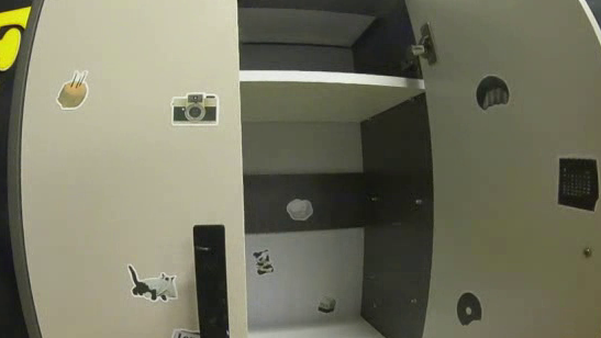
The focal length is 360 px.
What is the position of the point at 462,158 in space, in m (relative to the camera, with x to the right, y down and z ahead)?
(0.180, -0.016, 0.362)

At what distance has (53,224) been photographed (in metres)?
0.301

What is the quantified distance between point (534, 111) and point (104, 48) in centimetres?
43.6

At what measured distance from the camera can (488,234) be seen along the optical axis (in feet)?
1.026

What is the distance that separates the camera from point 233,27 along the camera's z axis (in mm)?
376

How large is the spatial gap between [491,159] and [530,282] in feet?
0.442

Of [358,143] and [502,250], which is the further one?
[358,143]

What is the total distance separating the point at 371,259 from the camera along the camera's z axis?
2.187 feet

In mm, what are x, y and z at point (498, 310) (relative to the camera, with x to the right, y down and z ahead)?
(201, 146, 279)

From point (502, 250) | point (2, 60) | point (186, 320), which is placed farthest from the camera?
point (2, 60)

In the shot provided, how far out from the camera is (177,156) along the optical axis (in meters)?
0.344

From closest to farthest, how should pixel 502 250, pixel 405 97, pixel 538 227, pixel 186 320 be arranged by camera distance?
1. pixel 538 227
2. pixel 502 250
3. pixel 186 320
4. pixel 405 97

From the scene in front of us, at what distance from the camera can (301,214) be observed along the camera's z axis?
0.692 meters

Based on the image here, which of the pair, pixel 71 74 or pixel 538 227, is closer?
pixel 538 227

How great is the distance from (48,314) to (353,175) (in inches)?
23.93

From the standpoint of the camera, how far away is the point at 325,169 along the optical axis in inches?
27.99

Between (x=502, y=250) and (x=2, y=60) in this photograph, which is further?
(x=2, y=60)

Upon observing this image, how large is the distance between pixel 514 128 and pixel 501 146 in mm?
27

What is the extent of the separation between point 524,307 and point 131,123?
1.423 ft

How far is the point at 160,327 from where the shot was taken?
31.9 centimetres

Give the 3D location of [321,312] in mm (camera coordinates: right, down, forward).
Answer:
(54, 340, 687)

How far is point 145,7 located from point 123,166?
224mm

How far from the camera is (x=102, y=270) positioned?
310 mm
